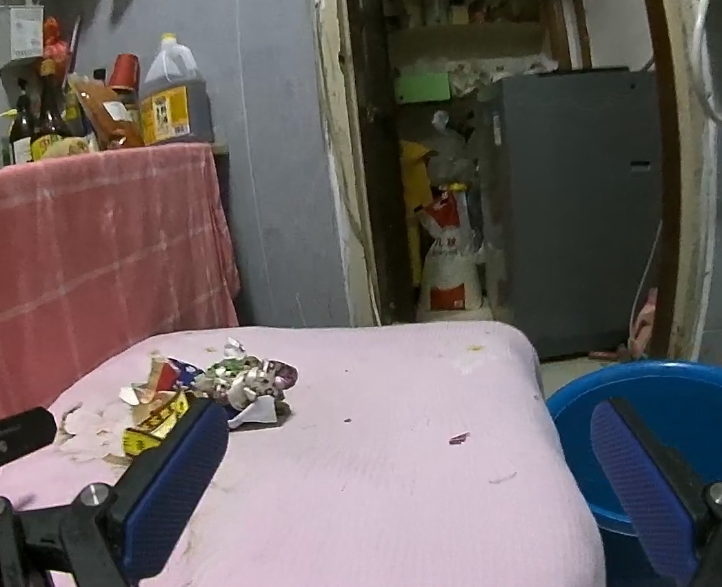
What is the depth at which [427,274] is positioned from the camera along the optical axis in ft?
5.722

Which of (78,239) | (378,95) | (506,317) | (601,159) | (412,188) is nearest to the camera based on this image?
(78,239)

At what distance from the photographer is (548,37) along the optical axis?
63.01 inches

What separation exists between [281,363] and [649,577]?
39.1 cm

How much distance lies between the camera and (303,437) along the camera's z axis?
0.281 meters

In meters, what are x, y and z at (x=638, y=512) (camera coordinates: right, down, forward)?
(0.061, 0.050, 0.070)

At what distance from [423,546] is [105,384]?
351 millimetres

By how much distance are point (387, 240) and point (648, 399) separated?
1272 millimetres

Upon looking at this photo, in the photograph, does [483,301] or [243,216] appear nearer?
[243,216]

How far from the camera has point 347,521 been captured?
19.9 centimetres

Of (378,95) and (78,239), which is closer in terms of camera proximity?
(78,239)

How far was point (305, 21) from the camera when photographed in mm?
679

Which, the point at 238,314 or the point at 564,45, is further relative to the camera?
the point at 564,45

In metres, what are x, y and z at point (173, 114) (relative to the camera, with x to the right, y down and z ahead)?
(-0.361, -0.331, 0.694)

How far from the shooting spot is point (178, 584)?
0.160 metres

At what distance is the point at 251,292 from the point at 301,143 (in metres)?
0.324

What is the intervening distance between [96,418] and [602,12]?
6.163 ft

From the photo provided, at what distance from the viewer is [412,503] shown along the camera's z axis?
20.6cm

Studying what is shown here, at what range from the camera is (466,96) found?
1.638m

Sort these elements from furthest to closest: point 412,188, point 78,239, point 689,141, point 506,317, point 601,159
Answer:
1. point 412,188
2. point 506,317
3. point 601,159
4. point 689,141
5. point 78,239

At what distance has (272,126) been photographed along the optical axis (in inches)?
29.77

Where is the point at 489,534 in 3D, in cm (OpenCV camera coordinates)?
(6.0, 11.9, 17.6)

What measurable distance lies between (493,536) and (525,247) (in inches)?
40.70
